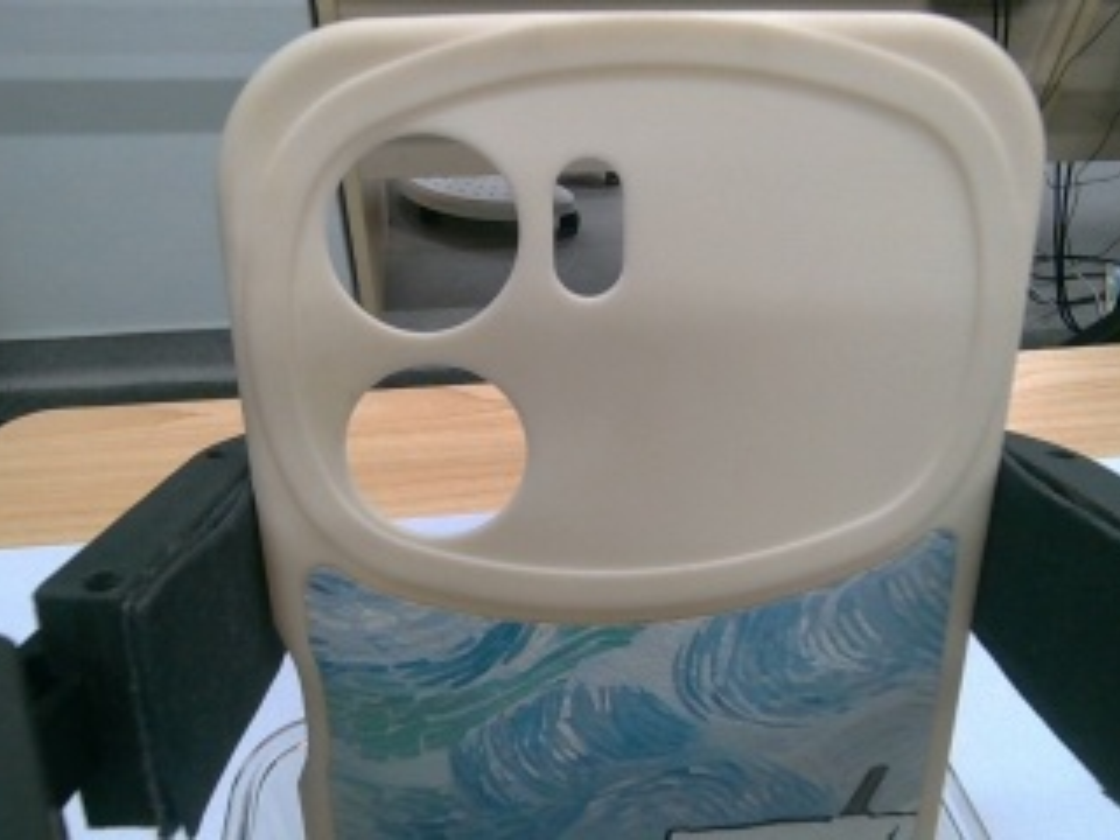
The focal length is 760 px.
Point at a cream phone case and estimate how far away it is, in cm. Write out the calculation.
Position in the image: (677, 351)
Edges: (246, 425), (1002, 425)
Size in pixels = 1002 - 246 = 756 px
True size ~ 7.6 cm
Depth = focal length * true size / size in pixels = 760 * 7.6 / 756 = 7.6 cm
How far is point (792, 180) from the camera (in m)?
0.07
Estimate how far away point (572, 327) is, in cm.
7.0
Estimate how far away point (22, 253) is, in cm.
118.1
